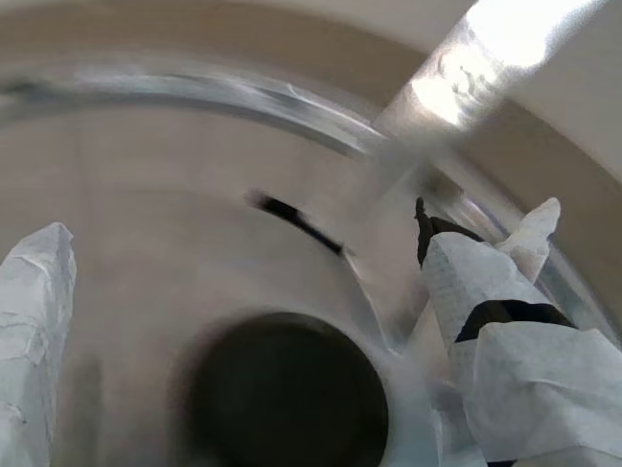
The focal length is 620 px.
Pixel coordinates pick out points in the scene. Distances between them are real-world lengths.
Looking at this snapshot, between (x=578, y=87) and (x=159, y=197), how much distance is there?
0.529ft

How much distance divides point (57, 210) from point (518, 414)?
14.5 cm

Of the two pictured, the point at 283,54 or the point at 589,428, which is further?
the point at 283,54

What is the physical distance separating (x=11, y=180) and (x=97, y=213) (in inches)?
1.14

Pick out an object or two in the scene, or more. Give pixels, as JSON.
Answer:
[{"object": "lid", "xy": [159, 236]}, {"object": "black knob", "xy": [288, 416]}]

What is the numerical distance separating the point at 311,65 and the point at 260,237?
2.58 inches

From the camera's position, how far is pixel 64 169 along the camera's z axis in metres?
0.187

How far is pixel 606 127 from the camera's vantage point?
0.240m

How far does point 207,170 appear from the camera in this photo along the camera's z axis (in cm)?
19.8

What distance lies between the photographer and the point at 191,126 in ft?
0.665

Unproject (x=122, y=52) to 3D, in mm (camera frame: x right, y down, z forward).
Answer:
(-64, -62, 205)

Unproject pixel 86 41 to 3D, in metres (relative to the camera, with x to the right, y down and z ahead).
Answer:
(-0.077, -0.066, 0.206)

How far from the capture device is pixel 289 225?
19.8cm

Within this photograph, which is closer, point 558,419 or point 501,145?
point 558,419

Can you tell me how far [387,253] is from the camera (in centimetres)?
19.9

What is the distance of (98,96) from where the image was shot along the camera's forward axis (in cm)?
19.8

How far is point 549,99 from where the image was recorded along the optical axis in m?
0.243
